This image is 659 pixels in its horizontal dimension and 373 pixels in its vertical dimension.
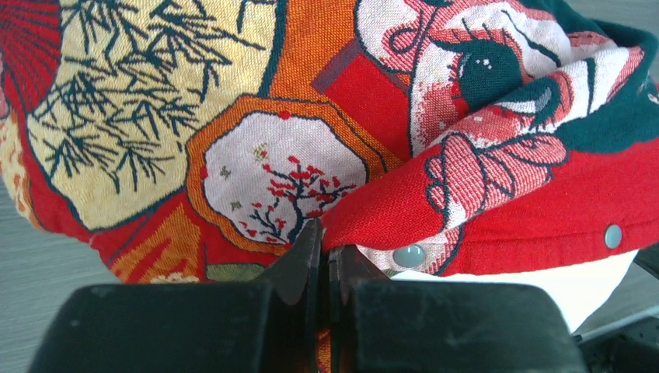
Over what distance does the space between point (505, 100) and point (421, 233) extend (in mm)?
81

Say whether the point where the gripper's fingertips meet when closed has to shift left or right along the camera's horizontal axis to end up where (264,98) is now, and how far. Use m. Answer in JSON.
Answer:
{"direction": "left", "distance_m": 0.026}

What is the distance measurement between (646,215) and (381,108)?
0.580 feet

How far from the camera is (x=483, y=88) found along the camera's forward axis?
0.554 feet

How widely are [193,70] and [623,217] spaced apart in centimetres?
24.3

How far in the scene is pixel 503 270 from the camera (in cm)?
17.0

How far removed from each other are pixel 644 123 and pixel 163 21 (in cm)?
25.4

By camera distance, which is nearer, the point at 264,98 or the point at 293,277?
the point at 293,277

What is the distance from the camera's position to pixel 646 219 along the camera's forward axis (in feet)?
0.648

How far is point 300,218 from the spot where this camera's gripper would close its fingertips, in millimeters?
14

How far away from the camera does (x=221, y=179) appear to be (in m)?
0.149

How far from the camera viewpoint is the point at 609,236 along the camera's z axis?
0.191 metres

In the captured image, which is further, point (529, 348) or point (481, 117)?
point (481, 117)

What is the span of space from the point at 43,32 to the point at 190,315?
0.536 ft

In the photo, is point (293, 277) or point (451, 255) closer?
point (293, 277)

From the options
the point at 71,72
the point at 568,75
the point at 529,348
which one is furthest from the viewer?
the point at 568,75

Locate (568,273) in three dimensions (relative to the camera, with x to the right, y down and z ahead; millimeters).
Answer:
(145, 52, 201)

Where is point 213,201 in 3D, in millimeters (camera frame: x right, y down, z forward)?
(-52, 6, 150)

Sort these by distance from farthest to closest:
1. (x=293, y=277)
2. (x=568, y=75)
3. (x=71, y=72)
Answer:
(x=568, y=75)
(x=71, y=72)
(x=293, y=277)

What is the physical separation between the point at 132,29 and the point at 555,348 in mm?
164

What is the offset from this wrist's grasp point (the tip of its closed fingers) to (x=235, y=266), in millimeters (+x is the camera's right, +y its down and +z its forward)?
(-42, 19, 8)

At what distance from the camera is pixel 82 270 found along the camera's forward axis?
27.5cm

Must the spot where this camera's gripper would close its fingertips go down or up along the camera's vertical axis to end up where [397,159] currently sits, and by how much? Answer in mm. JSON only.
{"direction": "up", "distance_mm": 32}

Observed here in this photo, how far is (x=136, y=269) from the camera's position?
15.6 centimetres

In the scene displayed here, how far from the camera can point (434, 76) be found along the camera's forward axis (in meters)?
0.163

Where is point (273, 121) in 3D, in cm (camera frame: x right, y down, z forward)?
(-2.5, -3.0, 14.9)

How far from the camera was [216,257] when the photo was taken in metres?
0.156
